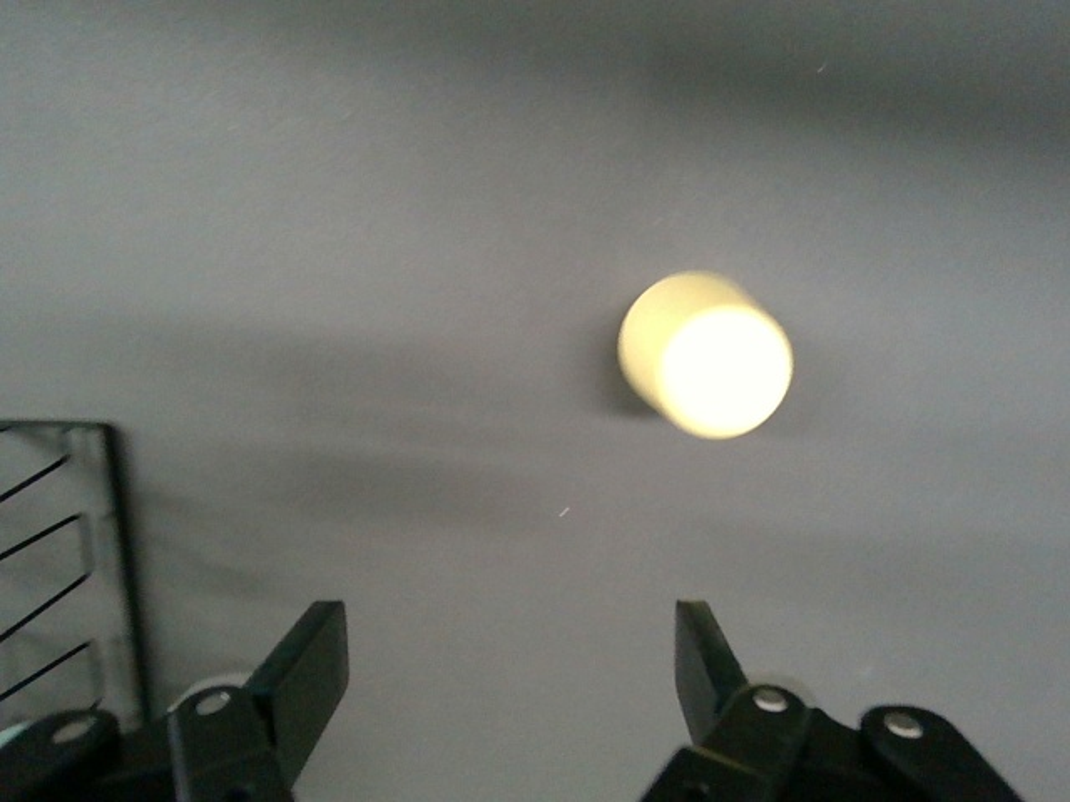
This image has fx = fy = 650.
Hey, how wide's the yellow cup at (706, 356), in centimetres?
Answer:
6.4 cm
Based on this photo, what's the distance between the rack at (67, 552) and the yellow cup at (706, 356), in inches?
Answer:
16.0 in
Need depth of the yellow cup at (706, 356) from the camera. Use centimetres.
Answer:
27.6 cm
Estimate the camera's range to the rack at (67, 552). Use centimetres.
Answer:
40.5 cm
